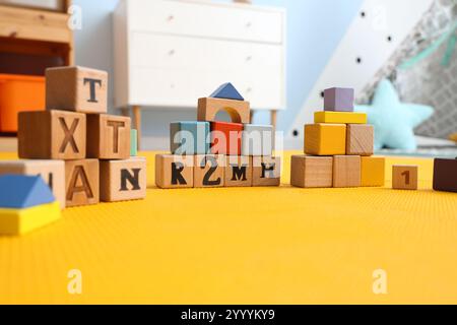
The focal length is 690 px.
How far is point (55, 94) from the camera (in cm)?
67.0
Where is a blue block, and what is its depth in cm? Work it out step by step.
Location: (189, 137)
Opposite edges: (170, 138), (208, 137)
Apparent span = sqrt((208 - 170)^2 + (138 - 137)^2) = 38 px
Real span ≈ 4.4 cm
Depth = focal length * real span / apparent span = 690 * 4.4 / 38 = 79.9 cm
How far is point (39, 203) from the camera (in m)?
0.57
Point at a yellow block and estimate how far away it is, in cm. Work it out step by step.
Location: (340, 117)
Opposite edges: (314, 117), (367, 118)
Apparent span = sqrt((367 - 314)^2 + (118 - 117)^2) = 53 px
Real span ≈ 6.3 cm
Depth = focal length * real span / apparent span = 690 * 6.3 / 53 = 82.0 cm
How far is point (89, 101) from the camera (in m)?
0.67
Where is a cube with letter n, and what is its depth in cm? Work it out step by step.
Location: (123, 180)
Opposite edges: (100, 190), (145, 171)
Apparent span = sqrt((145 - 100)^2 + (190 - 171)^2) = 49 px
Real span ≈ 4.9 cm
Depth = focal length * real span / apparent span = 690 * 4.9 / 49 = 69.0 cm
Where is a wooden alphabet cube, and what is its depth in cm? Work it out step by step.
Location: (52, 135)
Opposite edges: (17, 134), (85, 135)
Apparent span = sqrt((85 - 17)^2 + (135 - 134)^2) = 68 px
Real span ≈ 6.4 cm
Depth = focal length * real span / apparent span = 690 * 6.4 / 68 = 64.9 cm
